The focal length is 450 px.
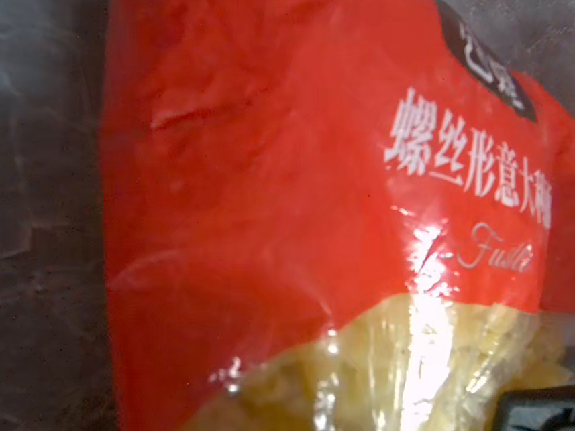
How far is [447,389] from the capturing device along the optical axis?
11.6cm

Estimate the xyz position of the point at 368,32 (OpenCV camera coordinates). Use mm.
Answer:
(16, -35, 93)

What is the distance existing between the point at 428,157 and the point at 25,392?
97 millimetres

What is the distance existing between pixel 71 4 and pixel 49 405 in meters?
0.079

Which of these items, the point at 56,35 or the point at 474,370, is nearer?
the point at 56,35

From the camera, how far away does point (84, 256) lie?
98mm

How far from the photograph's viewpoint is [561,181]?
0.164 meters

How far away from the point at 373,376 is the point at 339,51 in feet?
0.196

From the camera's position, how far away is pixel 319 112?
0.084m

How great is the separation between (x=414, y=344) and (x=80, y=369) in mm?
74

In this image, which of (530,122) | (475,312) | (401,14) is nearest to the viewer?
(401,14)

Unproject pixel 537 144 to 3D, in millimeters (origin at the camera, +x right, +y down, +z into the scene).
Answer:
(81, -21, 146)

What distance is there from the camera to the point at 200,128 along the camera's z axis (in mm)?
77

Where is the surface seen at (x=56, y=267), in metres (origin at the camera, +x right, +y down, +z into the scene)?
(-0.048, 0.010, 0.095)

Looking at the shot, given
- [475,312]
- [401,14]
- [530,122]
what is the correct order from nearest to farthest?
[401,14] < [475,312] < [530,122]

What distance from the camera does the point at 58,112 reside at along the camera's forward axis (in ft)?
0.314

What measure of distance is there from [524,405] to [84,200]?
0.122m

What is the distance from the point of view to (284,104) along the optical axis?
80 mm

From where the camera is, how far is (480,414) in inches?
5.01

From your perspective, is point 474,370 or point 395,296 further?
point 474,370

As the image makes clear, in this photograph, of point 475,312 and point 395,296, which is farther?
point 475,312

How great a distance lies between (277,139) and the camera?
0.080 m

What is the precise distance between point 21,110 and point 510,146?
0.402 ft
